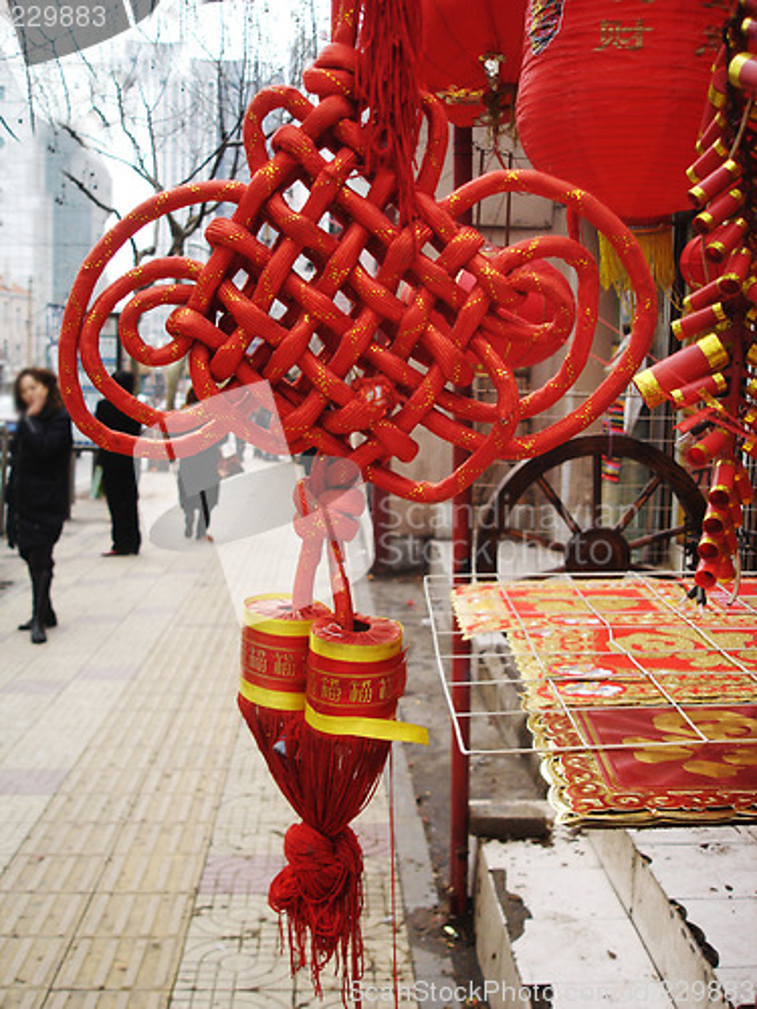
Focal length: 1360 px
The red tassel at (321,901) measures 76 millimetres across.
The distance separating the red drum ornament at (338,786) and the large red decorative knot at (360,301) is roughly 392 millimetres.
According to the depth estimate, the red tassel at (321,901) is 1126 millimetres from the camera.
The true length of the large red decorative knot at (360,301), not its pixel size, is 453 millimetres.
